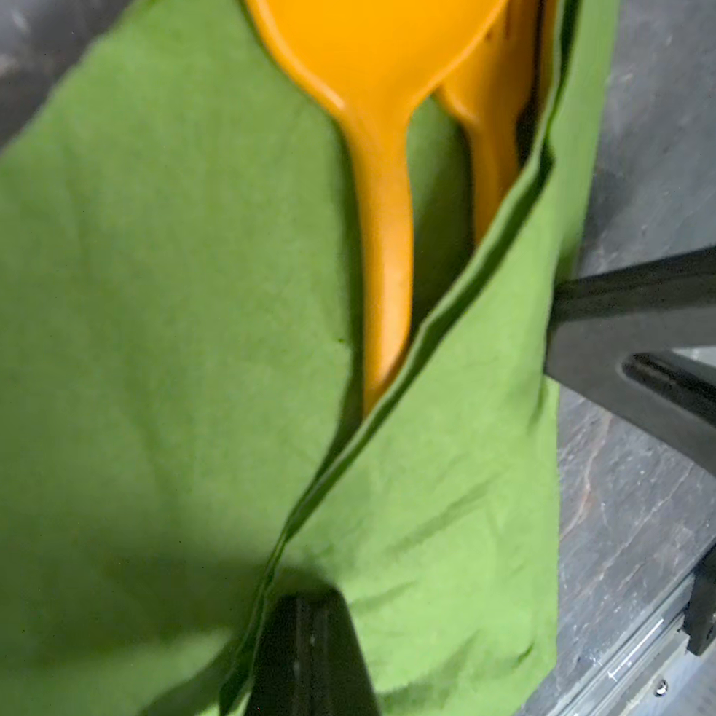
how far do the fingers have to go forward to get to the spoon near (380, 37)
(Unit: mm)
9 mm.
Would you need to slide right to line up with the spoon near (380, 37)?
Yep.
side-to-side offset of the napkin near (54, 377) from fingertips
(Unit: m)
0.030 m left.
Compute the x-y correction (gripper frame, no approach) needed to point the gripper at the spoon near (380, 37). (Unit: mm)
10 mm right, 93 mm up.
